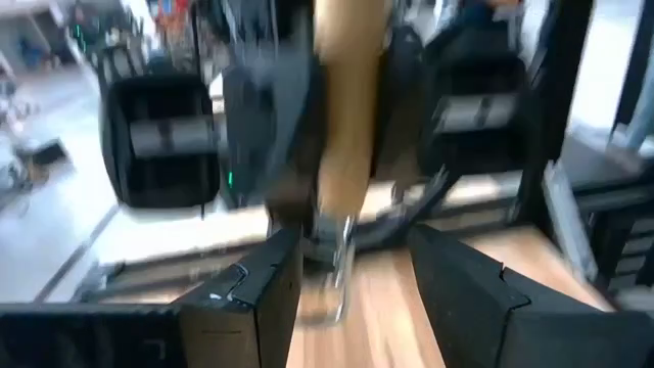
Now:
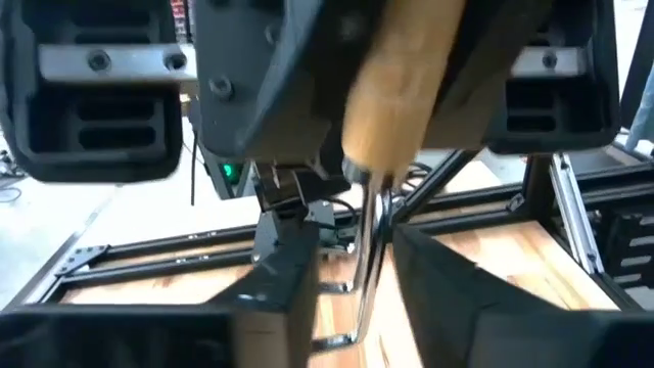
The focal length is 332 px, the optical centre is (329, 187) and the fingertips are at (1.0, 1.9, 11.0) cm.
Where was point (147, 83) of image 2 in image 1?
[198, 153]
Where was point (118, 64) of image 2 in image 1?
[179, 141]
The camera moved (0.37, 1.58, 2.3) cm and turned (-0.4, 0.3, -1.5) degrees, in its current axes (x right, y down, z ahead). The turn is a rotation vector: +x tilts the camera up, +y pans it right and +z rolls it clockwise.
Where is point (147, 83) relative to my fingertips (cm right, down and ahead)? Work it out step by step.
In image 1: (198, 153)
Lens distortion: small
Corrected for the turn = (198, 153) rotated by (0.4, -0.3, 1.5) degrees = (197, 147)
Shift in y = 147 − 83 = 64 px
Pixels from centre = 147 − 187 = -40 px
Depth = (focal length × move down − pixels from centre × move ahead) ÷ shift = (332 × 1.58 − (-40) × 2.3) ÷ 64 = (524.56 − (-92)) ÷ 64 = 616.56 ÷ 64 = 9.6 cm
Right of the camera = (x − centre x) × depth ÷ focal length = (147 − 329) × 9.6 ÷ 332 = -5.3 cm
Down from the camera = (y − centre y) × depth ÷ focal length = (83 − 187) × 9.6 ÷ 332 = -3.0 cm
Offset = (right, down, depth) − fingertips = (-5.3, -3.0, 9.6) − (1.0, 1.9, 11.0) = (-6.3, -4.9, -1.4) cm
Is that point where the fingertips would close? no
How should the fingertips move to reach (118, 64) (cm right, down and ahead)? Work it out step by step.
In image 1: (179, 141)
Lens distortion: small
Corrected for the turn = (179, 141) rotated by (0.4, -0.3, 1.5) degrees = (178, 135)
Shift in y = 135 − 64 = 71 px
Pixels from centre = 135 − 187 = -52 px
Depth = (focal length × move down − pixels from centre × move ahead) ÷ shift = (332 × 1.58 − (-52) × 2.3) ÷ 71 = (524.56 − (-119.6)) ÷ 71 = 644.16 ÷ 71 = 9.1 cm
Right of the camera = (x − centre x) × depth ÷ focal length = (118 − 329) × 9.1 ÷ 332 = -5.8 cm
Down from the camera = (y − centre y) × depth ÷ focal length = (64 − 187) × 9.1 ÷ 332 = -3.4 cm
Offset = (right, down, depth) − fingertips = (-5.8, -3.4, 9.1) − (1.0, 1.9, 11.0) = (-6.8, -5.3, -1.9) cm
Is that point where the fingertips would close? no
